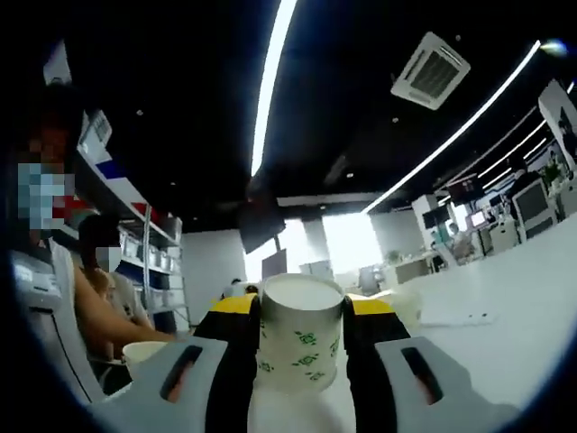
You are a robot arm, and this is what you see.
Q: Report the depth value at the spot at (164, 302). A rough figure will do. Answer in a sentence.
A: The range from the camera to the spot at (164, 302) is 2.0 metres.
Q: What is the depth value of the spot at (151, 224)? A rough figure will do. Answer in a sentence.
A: From where the picture was taken, the spot at (151, 224) is about 2.0 metres away.
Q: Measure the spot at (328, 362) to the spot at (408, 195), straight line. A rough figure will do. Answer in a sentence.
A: Measured in 3D, the distance from the spot at (328, 362) to the spot at (408, 195) is 6.4 metres.
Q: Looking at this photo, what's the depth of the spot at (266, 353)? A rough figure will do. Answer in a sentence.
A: Relative to the camera, the spot at (266, 353) sits at a depth of 0.1 metres.
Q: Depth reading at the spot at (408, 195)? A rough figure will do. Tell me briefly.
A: The depth at the spot at (408, 195) is 5.4 metres.
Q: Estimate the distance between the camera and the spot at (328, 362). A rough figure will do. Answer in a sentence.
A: From where the picture was taken, the spot at (328, 362) is about 0.1 metres away.
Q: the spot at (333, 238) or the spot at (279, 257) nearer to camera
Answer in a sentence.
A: Comparing the spot at (333, 238) and the spot at (279, 257), the smaller distance from the camera belongs to the spot at (279, 257).
